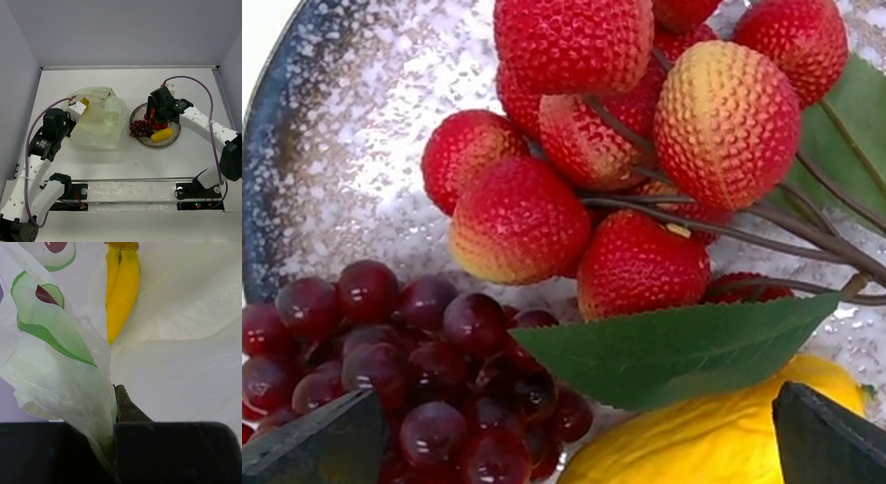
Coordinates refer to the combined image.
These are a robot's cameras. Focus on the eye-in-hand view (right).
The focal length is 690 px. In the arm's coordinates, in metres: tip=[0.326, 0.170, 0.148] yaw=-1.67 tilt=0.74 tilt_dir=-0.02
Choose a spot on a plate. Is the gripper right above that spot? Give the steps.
Plate: at (338, 100)
Spot straight below the gripper: (592, 370)
Gap right in the picture ≈ -0.096 m
Gap up in the picture ≈ 0.084 m
Picture right, in the arm's axes = (cos(yaw), sin(yaw)) = (cos(-1.67), sin(-1.67)) = (-0.099, -0.995)
Picture up, in the arm's axes = (-sin(yaw), cos(yaw)) = (0.995, -0.099)
Move = gap right × picture right + gap up × picture up = -0.096 × (-0.099, -0.995) + 0.084 × (0.995, -0.099) = (0.093, 0.087) m
Target = tip + move = (0.326, 0.170) + (0.093, 0.087) = (0.419, 0.257) m
Distance to move = √(0.093² + 0.087²) = 0.127 m
Lined up (within 0.02 m)? 0.127 ≥ 0.02, so no
